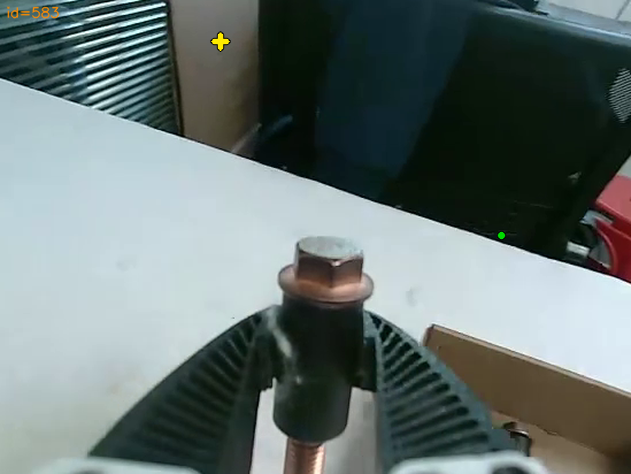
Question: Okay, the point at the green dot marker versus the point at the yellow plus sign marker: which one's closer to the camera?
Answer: The point at the green dot marker is in front.

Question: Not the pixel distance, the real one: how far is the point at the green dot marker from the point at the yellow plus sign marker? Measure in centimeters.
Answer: Somewhere around 87.8 cm.

